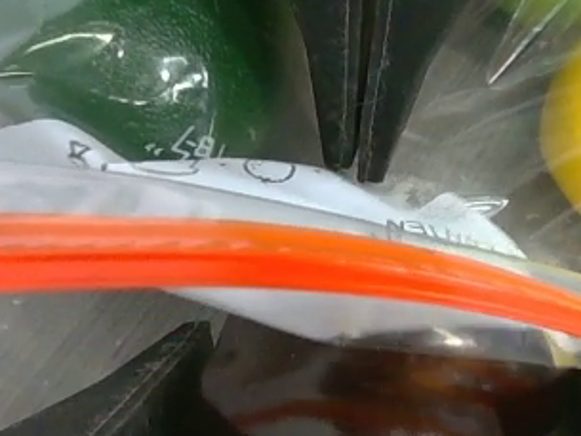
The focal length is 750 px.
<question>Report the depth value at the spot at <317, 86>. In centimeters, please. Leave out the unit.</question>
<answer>14.5</answer>
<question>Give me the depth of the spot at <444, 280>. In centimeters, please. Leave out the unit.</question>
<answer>9.0</answer>
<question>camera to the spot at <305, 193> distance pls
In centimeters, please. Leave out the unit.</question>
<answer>12.1</answer>
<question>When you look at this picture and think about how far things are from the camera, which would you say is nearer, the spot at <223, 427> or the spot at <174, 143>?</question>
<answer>spot at <223, 427></answer>
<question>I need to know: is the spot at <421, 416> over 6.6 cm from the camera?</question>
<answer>Yep</answer>
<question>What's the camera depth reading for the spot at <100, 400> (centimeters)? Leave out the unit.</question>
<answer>10.5</answer>
